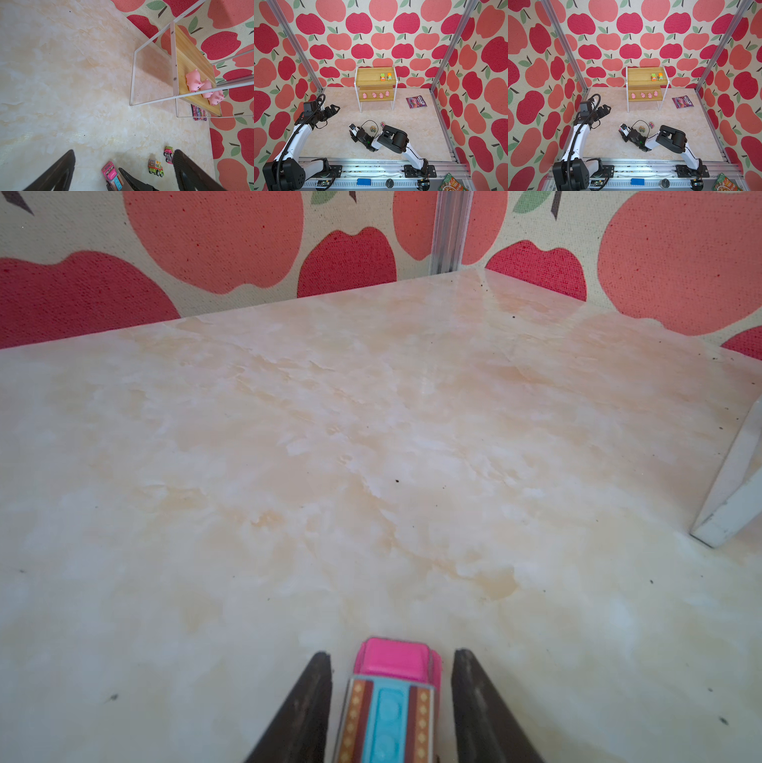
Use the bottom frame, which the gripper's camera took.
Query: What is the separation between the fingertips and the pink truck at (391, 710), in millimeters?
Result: 11
